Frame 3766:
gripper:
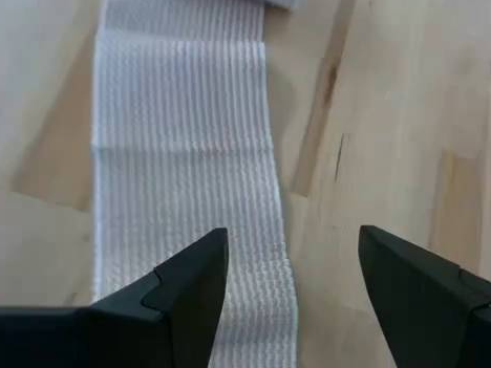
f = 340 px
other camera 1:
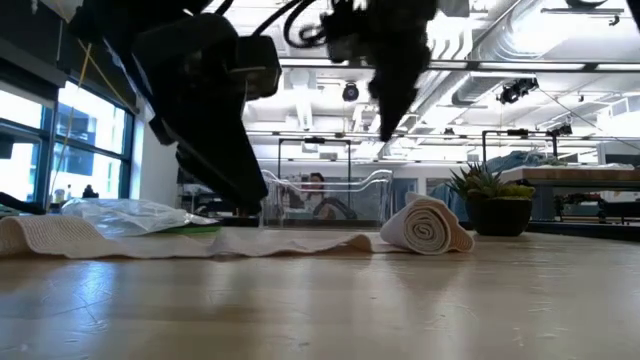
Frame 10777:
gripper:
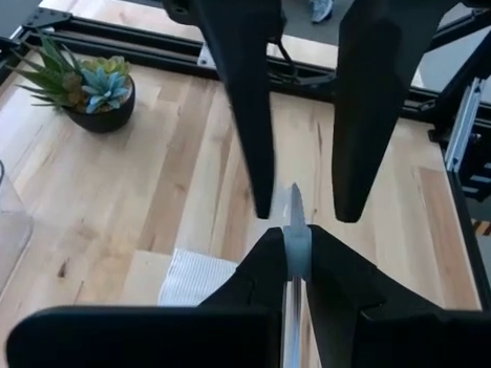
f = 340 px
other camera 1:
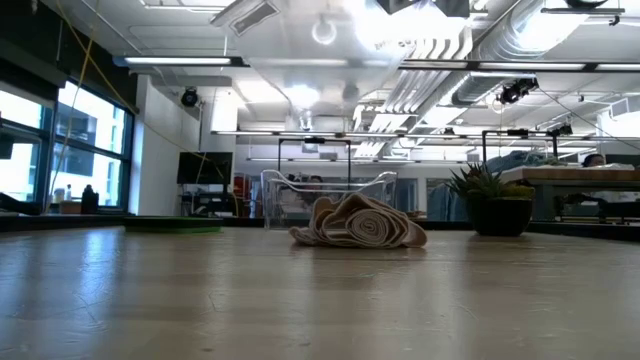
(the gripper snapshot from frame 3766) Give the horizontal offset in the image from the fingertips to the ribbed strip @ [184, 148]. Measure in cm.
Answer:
left: 4.3 centimeters
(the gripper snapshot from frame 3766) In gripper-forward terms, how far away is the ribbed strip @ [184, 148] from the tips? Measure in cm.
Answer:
4.6 centimeters
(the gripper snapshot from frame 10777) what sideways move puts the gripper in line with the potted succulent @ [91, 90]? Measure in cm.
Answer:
left: 21.8 centimeters
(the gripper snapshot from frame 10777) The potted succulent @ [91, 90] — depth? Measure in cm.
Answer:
41.4 centimeters
